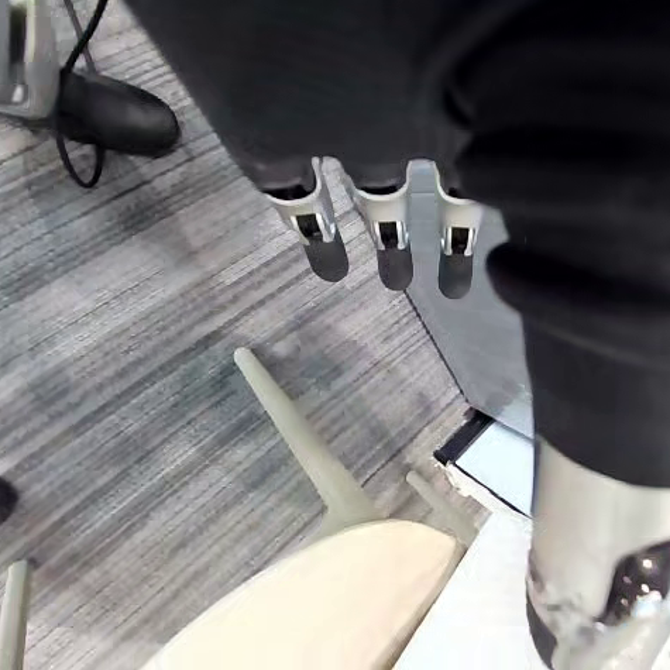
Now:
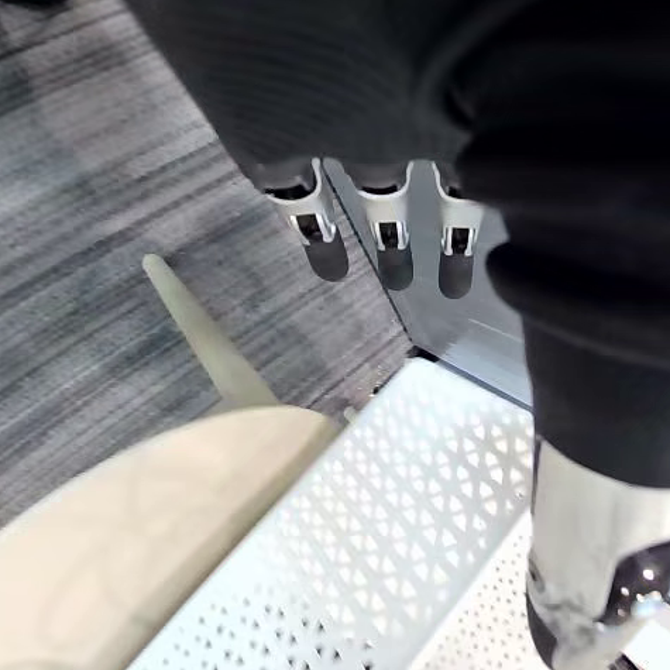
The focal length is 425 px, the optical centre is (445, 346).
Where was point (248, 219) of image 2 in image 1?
[322, 307]
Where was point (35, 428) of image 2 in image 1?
[140, 510]
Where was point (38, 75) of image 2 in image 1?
[150, 207]
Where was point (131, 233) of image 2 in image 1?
[224, 331]
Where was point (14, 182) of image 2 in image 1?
[129, 298]
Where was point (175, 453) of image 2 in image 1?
[299, 574]
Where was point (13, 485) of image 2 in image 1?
[119, 565]
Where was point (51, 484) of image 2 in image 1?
[151, 561]
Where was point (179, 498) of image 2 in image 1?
[301, 614]
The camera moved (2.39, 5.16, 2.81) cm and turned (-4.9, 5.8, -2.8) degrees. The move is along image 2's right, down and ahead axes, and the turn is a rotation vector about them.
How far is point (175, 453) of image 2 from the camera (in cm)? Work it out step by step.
Same point in image 1: (299, 574)
Lens distortion: small
With the camera's turn undone = (299, 574) rotated by (4.9, -5.8, 2.8) degrees = (246, 529)
Shift in y = 529 - 453 = 76 px
Pixels from centre = 529 - 346 = 183 px
Depth = (focal length · move down - pixels from centre · move ahead) / shift = (425 · 5.16 - 183 · 2.81) / 76 = (2193 - 514.23) / 76 = 1678.77 / 76 = 22.1 cm
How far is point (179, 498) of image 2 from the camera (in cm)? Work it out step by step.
Same point in image 1: (301, 614)
Lens distortion: small
With the camera's turn undone = (301, 614) rotated by (4.9, -5.8, 2.8) degrees = (247, 567)
Shift in y = 567 - 498 = 69 px
Pixels from centre = 567 - 346 = 221 px
Depth = (focal length · move down - pixels from centre · move ahead) / shift = (425 · 5.16 - 221 · 2.81) / 69 = (2193 - 621.01) / 69 = 1571.99 / 69 = 22.8 cm
